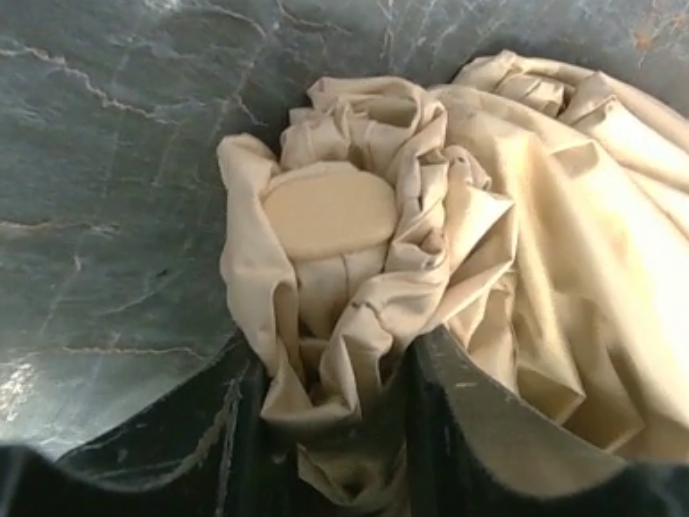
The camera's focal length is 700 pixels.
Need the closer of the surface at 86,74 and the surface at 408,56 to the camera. The surface at 86,74.
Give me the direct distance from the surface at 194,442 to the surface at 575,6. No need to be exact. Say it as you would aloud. One hundred thirty-four millimetres.
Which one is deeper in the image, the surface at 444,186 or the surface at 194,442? The surface at 444,186.
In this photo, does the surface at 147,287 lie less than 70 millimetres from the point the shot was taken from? No.
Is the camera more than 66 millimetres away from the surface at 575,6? Yes.
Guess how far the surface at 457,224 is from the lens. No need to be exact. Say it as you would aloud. One hundred twenty-nine millimetres.
